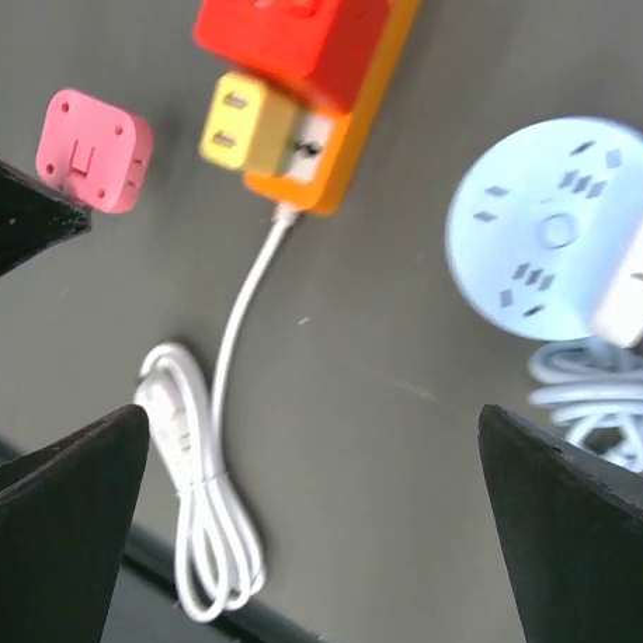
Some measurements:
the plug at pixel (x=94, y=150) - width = 61 mm
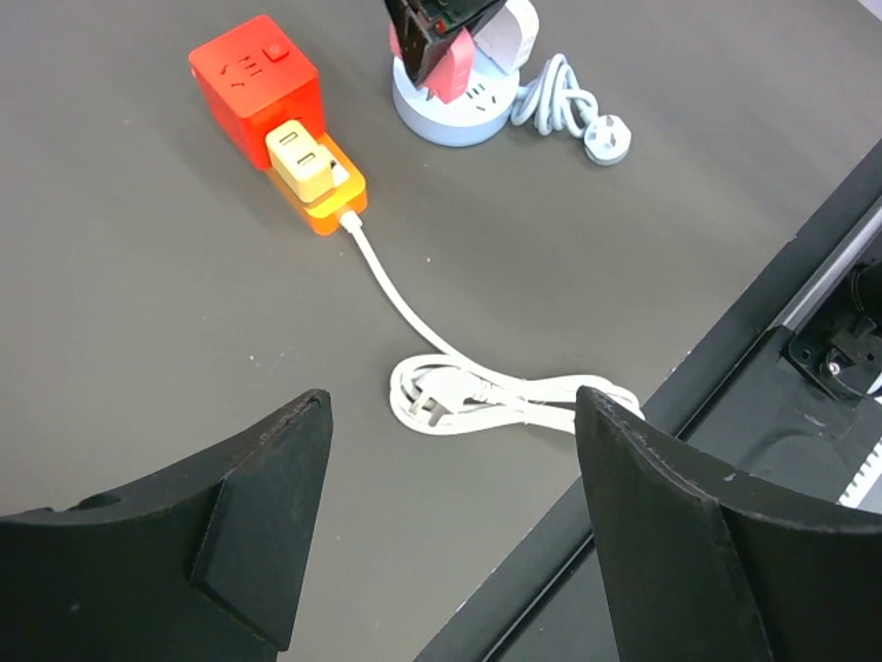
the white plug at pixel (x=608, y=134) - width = 36 mm
